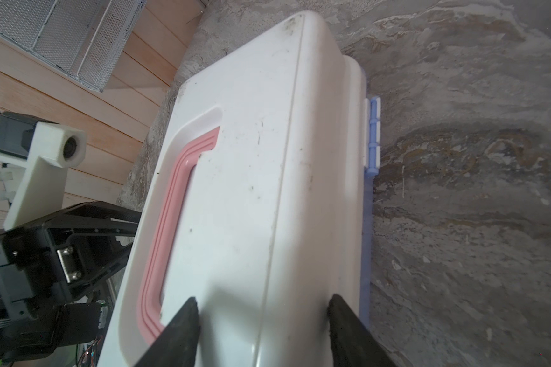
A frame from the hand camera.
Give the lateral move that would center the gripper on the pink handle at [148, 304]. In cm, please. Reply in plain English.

It's 6.7 centimeters left.

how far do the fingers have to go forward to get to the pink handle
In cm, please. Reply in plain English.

2.6 centimeters in the pointing direction.

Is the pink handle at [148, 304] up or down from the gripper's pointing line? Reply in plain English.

Move down.

